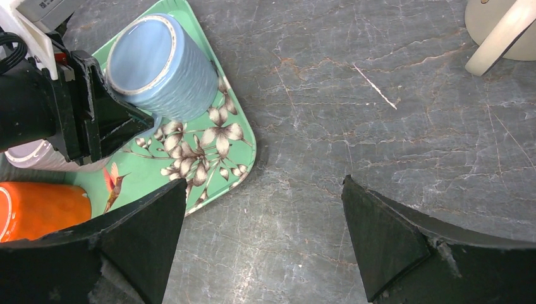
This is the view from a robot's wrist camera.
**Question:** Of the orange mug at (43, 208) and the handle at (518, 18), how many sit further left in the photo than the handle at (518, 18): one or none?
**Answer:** one

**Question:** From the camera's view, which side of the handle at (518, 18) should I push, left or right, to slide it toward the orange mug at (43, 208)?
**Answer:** right

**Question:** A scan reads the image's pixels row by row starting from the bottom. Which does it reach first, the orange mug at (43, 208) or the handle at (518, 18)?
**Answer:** the orange mug

